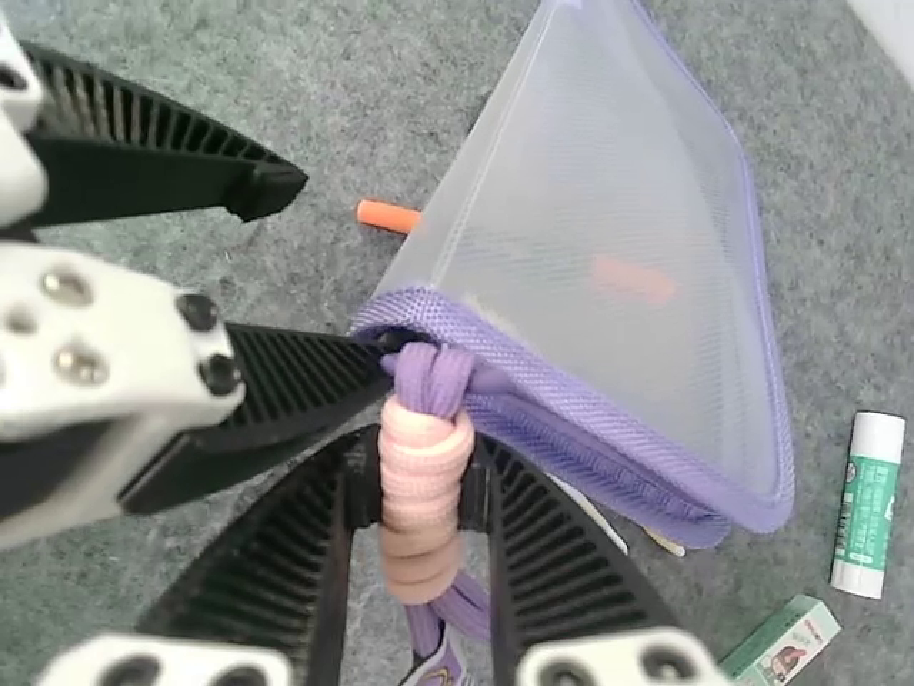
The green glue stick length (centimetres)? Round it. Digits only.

8

